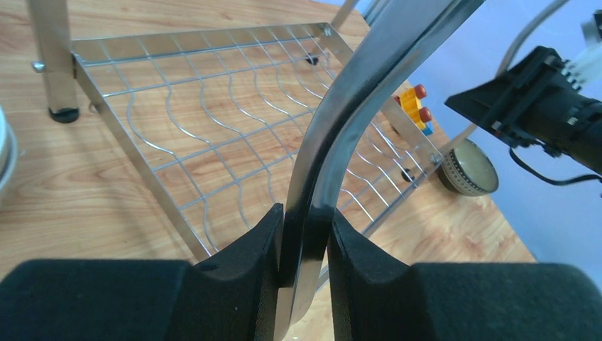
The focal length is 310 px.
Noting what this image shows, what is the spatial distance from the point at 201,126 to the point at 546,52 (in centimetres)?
38.4

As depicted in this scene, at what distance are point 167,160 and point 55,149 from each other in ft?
0.309

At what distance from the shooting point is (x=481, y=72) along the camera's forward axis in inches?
24.92

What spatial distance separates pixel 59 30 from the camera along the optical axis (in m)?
0.231

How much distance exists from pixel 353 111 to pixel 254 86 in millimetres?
382

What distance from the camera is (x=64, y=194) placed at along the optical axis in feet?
0.846

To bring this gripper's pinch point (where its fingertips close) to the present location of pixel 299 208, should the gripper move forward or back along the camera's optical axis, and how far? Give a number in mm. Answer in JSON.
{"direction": "back", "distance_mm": 44}

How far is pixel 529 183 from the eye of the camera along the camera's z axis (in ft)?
1.996

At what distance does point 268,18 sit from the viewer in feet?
1.781

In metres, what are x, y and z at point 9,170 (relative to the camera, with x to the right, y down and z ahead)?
(-0.190, -0.002, 0.194)

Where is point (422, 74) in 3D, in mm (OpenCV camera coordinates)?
(279, -238, 730)

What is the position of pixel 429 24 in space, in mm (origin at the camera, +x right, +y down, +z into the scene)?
(29, -35, 72)

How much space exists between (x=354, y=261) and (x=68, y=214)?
272mm

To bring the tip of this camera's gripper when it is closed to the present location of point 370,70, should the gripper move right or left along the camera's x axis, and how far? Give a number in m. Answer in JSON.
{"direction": "right", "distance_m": 0.018}

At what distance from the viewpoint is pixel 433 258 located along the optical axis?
17.52 inches

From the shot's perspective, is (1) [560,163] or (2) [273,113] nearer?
(2) [273,113]

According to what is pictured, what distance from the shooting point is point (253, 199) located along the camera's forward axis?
0.348m

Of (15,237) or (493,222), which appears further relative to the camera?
(493,222)

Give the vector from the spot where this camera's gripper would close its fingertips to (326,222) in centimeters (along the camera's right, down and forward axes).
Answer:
(0.8, 0.0, -3.5)

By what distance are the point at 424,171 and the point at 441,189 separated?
0.161 feet

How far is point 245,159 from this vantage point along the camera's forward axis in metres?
0.369

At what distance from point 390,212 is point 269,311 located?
372 mm

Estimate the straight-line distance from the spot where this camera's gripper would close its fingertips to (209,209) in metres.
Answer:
0.194

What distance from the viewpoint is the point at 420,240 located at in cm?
45.1

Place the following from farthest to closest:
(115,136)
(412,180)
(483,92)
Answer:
(412,180) > (483,92) > (115,136)

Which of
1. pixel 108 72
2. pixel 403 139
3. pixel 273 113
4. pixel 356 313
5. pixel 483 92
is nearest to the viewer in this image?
pixel 356 313

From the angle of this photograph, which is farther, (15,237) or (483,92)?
(483,92)
